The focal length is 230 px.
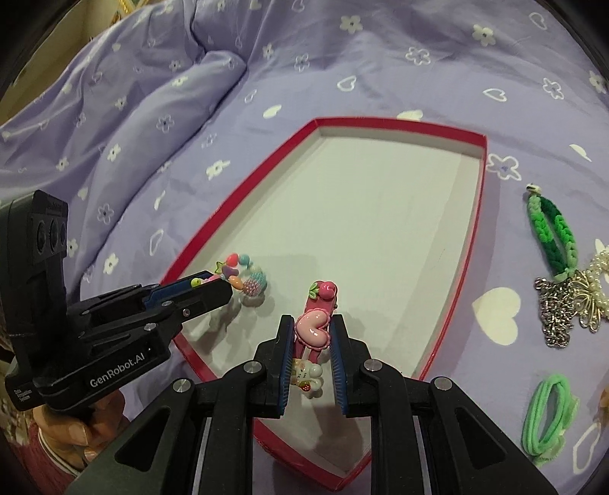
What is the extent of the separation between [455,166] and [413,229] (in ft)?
0.31

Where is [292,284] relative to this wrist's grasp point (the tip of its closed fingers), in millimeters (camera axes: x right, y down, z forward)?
(-13, -19, 44)

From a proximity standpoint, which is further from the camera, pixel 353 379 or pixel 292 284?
pixel 292 284

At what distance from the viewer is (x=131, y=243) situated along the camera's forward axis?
1.032 feet

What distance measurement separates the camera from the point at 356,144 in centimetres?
24.7

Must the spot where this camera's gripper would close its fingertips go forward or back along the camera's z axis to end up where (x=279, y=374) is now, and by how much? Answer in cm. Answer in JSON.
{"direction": "back", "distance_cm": 5.1}

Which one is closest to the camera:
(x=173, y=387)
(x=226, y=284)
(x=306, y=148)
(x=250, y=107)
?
(x=173, y=387)

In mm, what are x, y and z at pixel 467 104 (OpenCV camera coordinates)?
(206, -204, 202)

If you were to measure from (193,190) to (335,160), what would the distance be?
8.62 inches

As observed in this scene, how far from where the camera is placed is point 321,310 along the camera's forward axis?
122mm

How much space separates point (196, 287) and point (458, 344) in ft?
0.54

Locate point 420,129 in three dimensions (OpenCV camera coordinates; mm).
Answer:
(117, -139, 199)

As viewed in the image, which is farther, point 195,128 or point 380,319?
point 195,128

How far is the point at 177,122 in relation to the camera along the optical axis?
421mm

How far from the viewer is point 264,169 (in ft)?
0.79

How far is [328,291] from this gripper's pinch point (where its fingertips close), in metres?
0.02

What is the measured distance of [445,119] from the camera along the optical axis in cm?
21.7

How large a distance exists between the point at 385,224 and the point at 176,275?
7.58 inches

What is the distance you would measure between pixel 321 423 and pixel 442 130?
0.27 metres

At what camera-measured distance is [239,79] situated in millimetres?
487

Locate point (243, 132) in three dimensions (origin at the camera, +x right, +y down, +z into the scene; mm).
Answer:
(-118, -229, 361)

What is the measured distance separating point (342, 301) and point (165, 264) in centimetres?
21.2

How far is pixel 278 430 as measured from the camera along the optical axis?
0.11m

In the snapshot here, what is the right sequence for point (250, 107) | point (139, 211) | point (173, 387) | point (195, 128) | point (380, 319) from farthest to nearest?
point (195, 128), point (250, 107), point (139, 211), point (380, 319), point (173, 387)

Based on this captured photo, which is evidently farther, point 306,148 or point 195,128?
point 195,128

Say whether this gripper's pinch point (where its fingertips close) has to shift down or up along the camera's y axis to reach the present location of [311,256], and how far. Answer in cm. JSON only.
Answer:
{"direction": "up", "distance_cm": 4.0}

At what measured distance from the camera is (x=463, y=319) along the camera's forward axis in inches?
4.44
